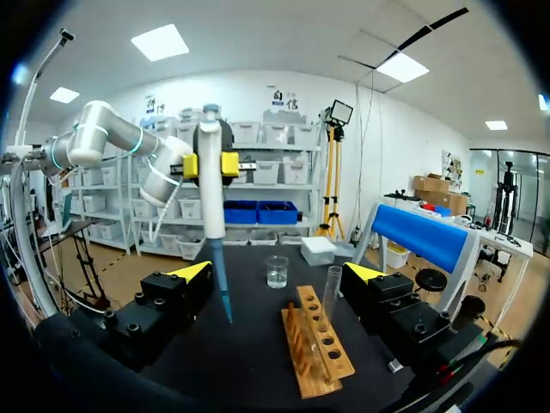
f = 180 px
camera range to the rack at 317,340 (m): 0.22
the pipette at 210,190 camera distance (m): 0.18
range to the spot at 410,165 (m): 2.67
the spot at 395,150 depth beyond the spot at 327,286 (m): 2.36
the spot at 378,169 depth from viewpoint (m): 2.60
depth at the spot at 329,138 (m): 1.82
